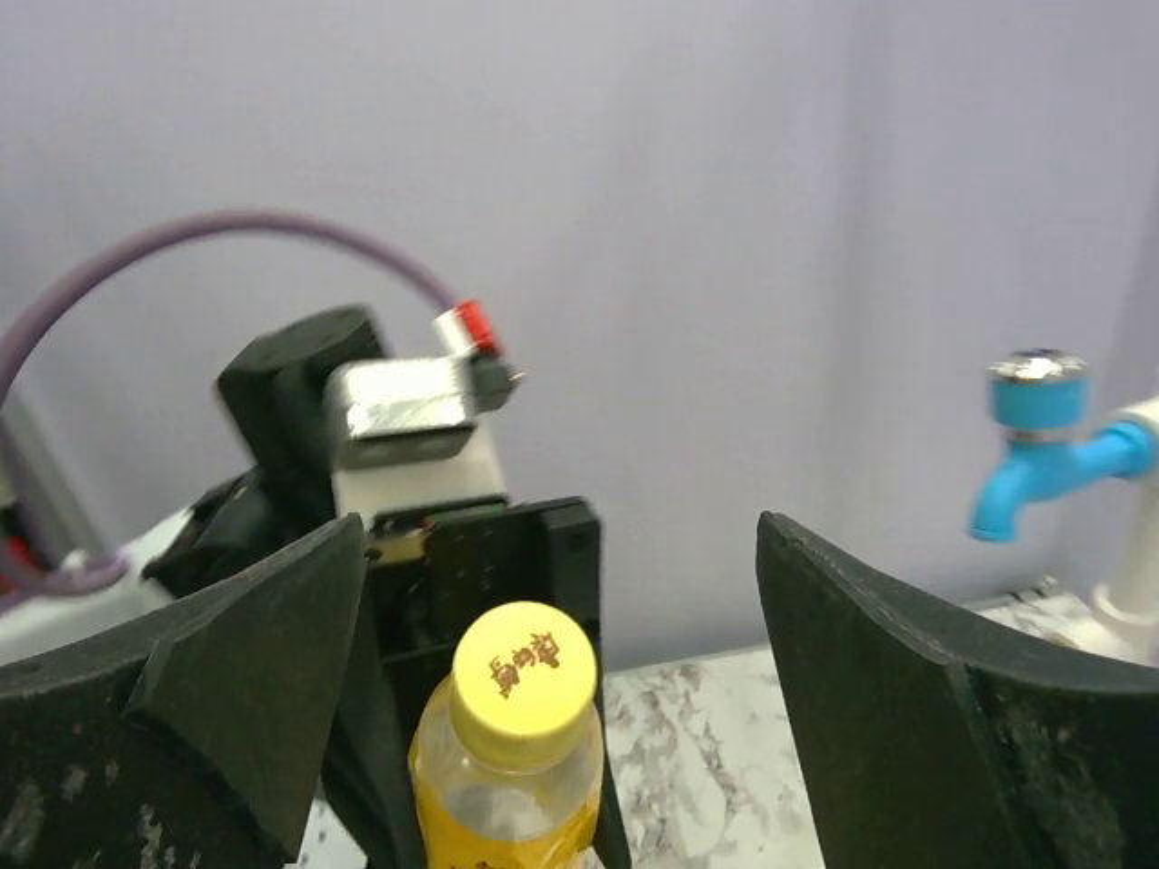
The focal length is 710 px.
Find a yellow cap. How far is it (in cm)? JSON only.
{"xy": [526, 659], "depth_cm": 15.1}
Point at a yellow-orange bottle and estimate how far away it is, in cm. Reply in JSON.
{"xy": [509, 737], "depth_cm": 14.3}
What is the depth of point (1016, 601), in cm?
85.3
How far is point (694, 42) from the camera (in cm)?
53.4
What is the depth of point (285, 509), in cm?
32.0
